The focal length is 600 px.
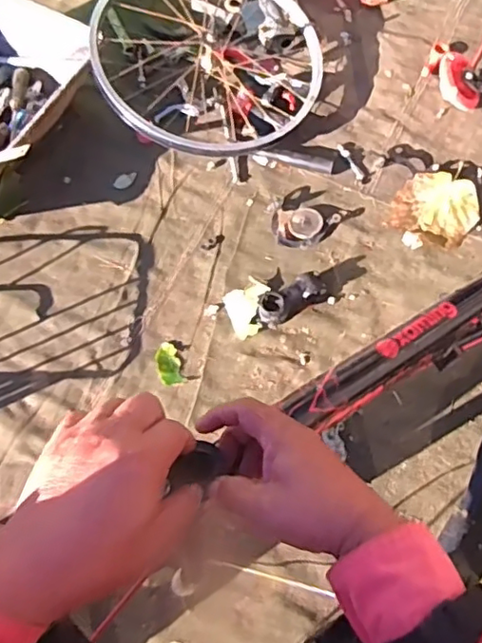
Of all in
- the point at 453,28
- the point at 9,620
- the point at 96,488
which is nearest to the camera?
the point at 9,620

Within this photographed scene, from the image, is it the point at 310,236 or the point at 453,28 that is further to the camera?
the point at 453,28

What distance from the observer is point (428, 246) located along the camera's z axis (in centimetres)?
98.3

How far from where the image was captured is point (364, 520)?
1.215 ft

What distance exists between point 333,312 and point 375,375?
41.6 centimetres

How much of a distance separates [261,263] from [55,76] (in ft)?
1.794

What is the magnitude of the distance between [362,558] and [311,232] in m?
0.699

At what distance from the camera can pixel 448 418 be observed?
0.868 meters

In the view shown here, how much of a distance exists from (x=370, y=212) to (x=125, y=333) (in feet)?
1.510

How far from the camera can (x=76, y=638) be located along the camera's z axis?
363 millimetres

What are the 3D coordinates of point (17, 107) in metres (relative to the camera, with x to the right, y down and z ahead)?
(-0.386, -0.379, 1.072)

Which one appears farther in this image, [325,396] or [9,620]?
[325,396]

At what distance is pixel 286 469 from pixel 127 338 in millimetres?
596

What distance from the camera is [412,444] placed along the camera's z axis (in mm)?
867

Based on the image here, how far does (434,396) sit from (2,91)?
0.927 m

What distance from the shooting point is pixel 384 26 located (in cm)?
115.7

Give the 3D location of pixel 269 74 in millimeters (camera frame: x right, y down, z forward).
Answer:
(59, -469, 1107)

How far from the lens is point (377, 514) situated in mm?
374

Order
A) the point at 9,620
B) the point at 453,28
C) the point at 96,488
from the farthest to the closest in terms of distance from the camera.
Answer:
1. the point at 453,28
2. the point at 96,488
3. the point at 9,620

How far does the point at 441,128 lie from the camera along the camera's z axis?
1063 mm

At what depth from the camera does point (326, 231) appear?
3.285 ft

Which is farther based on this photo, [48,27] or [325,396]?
[48,27]

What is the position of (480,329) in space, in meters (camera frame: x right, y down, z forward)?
(0.353, 0.010, 0.842)
